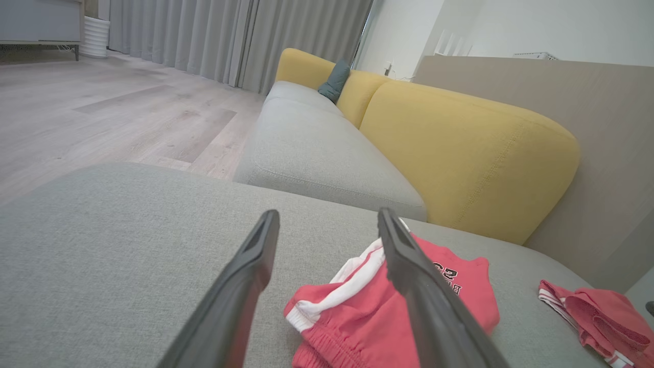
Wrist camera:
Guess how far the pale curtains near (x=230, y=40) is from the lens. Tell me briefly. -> 122.2 inches.
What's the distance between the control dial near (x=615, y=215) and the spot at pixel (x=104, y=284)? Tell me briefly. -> I can't tell, because I don't see any control dial.
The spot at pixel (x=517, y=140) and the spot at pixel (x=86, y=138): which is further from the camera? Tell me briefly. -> The more distant is the spot at pixel (x=86, y=138).
